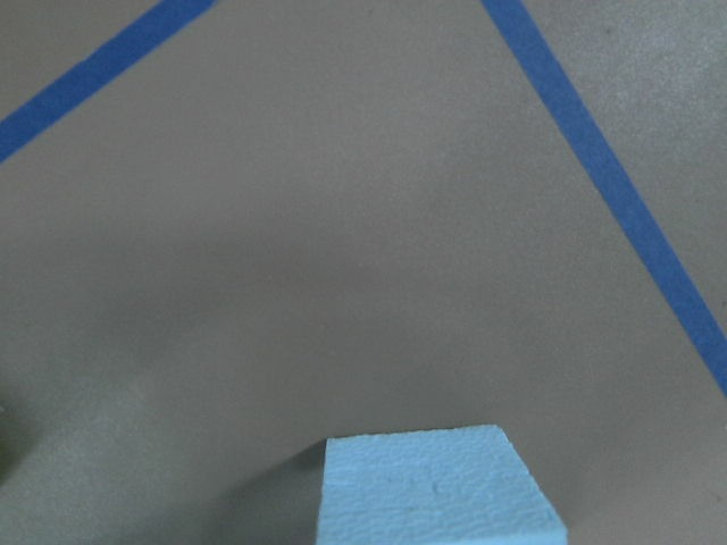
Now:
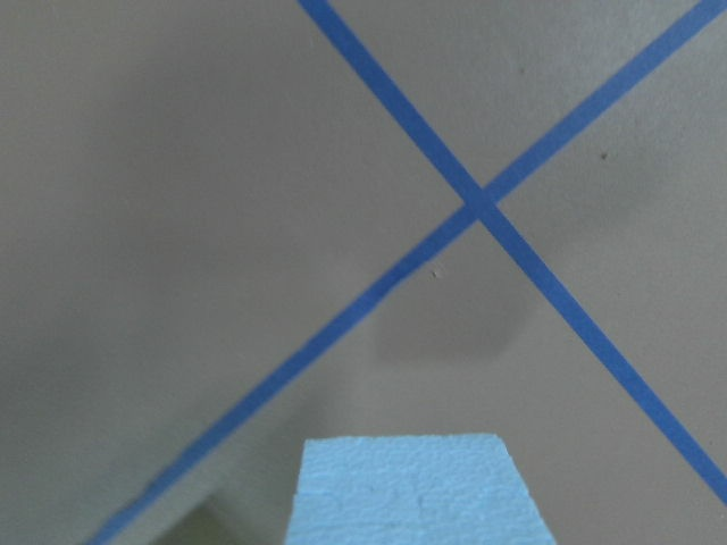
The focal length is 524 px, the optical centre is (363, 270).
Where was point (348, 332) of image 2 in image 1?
[167, 37]
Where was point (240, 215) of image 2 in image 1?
out of view
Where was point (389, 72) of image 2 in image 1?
out of view
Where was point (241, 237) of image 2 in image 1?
out of view
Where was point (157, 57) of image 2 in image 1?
out of view
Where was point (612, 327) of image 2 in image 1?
[593, 82]
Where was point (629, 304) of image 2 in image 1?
[623, 46]
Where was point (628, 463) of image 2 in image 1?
[595, 320]
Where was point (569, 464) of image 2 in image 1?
[503, 312]
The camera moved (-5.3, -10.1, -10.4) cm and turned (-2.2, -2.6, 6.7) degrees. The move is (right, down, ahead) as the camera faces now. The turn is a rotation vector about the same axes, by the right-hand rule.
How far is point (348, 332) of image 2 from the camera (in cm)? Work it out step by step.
Same point in image 1: (167, 37)
Lens distortion: small
Corrected for the turn = (167, 37) rotated by (2.2, 2.6, -6.7) degrees = (164, 40)
Parallax in y = 40 - 332 = -292 px
Pixels from centre = 40 - 270 = -230 px
Depth = (focal length * move down - pixels from centre * move ahead) / parallax = (524 * (-10.1) - (-230) * (-10.4)) / (-292) = (-5292.4 - 2392) / (-292) = -7684.4 / (-292) = 26.3 cm
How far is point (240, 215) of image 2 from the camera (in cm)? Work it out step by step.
Same point in image 1: out of view, so can't triangulate
Depth ~ 25.3 cm
